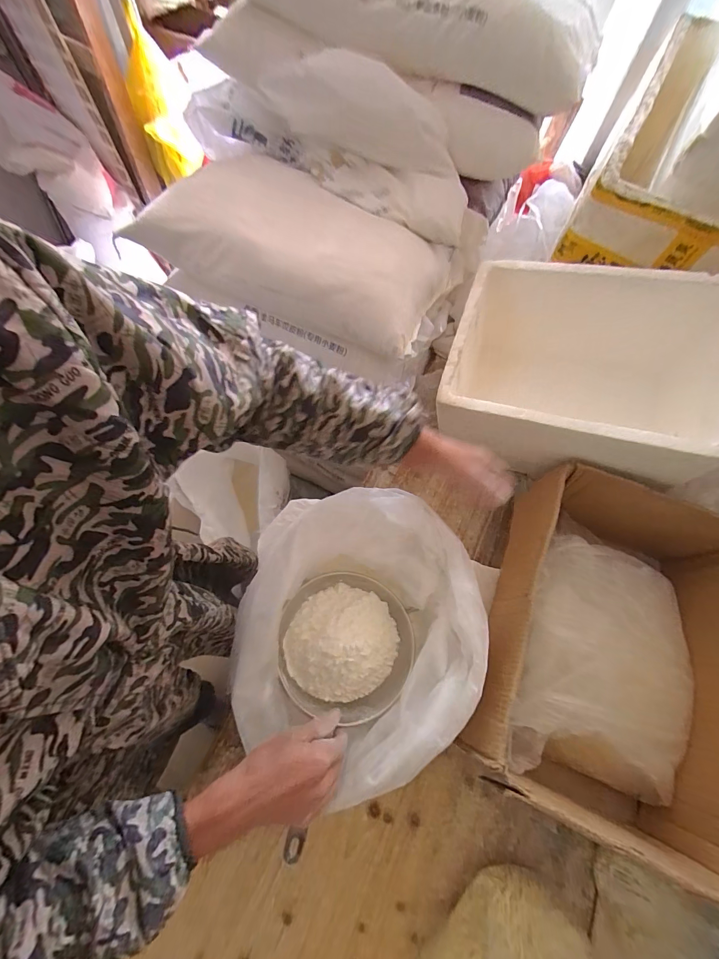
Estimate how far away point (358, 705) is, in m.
0.53
